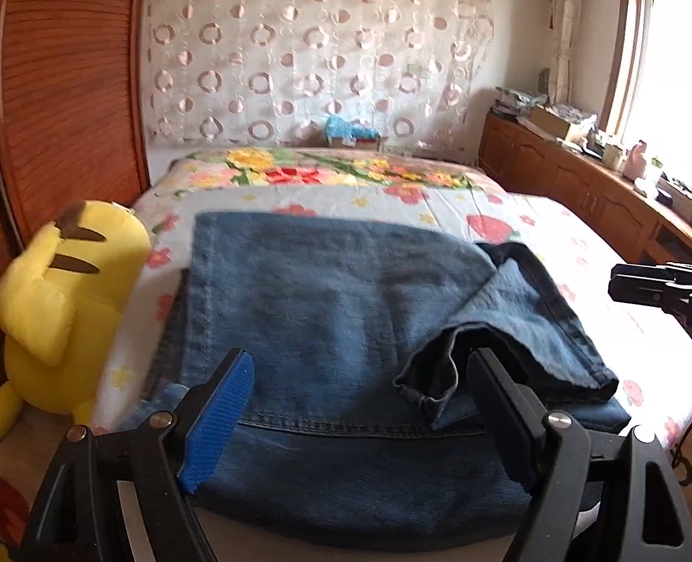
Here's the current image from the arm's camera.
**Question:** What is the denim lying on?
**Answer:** It is lying on a bed covered with a floral sheet.

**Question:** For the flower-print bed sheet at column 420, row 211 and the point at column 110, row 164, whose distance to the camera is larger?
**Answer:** The point at column 110, row 164

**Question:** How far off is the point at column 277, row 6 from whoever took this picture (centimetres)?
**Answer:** Approx. 134.1 cm

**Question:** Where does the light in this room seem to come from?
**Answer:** Bright daylight comes in through the window on the right.

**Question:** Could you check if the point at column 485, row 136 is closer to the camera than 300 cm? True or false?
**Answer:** True

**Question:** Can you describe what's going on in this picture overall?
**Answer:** A pair of gripper jaws reaches toward a folded piece of blue denim clothing laid out in front of it. Part of the denim is flipped over on the right, and a yellow plush toy sits on the left. Behind them are a patterned curtain, wooden furniture and a bright window.

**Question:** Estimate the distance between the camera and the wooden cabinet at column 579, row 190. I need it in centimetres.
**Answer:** Approx. 128.5 cm

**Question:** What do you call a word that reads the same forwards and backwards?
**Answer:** A palindrome

